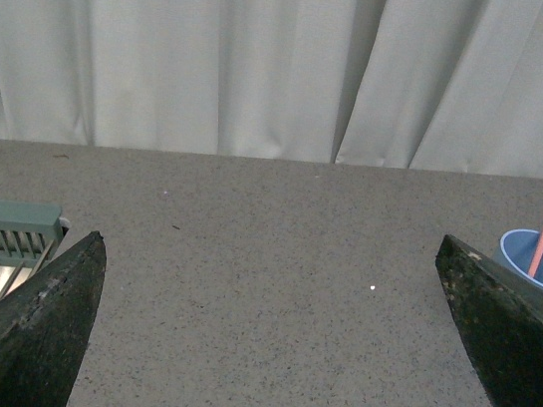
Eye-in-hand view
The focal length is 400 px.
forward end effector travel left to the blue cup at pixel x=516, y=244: 8.8 inches
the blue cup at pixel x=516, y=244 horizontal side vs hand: right
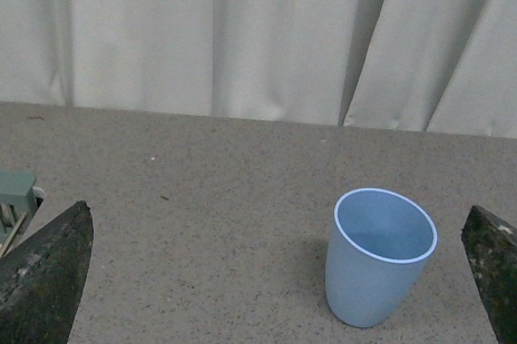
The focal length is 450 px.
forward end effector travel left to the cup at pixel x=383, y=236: 8.6 inches
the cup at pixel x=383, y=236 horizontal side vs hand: right
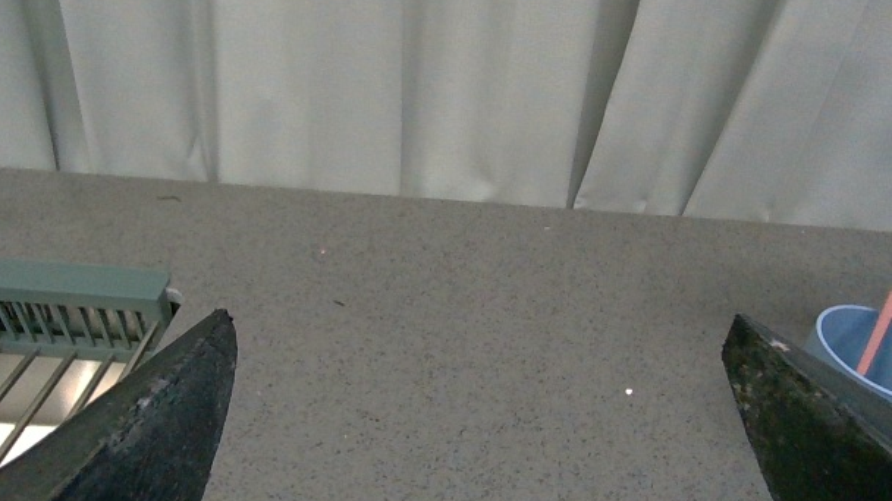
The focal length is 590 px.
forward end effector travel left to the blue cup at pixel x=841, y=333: 8.7 inches
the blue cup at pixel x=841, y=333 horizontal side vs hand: right
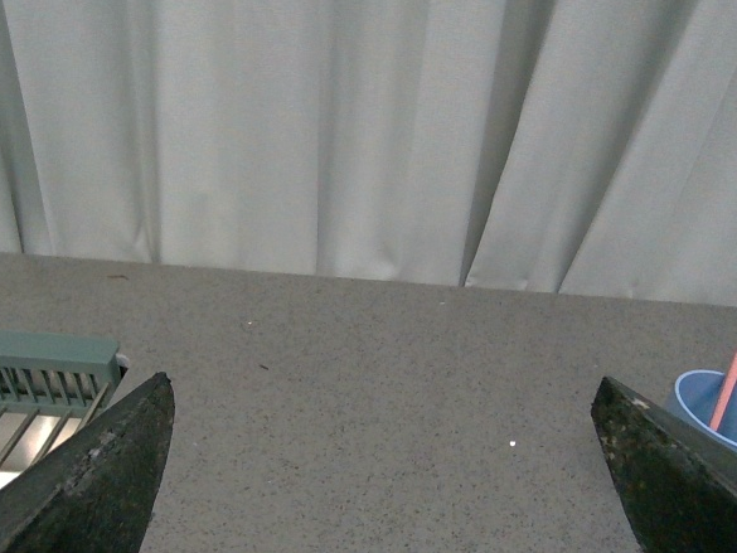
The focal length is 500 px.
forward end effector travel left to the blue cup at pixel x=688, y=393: 8.6 inches
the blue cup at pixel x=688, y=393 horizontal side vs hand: right
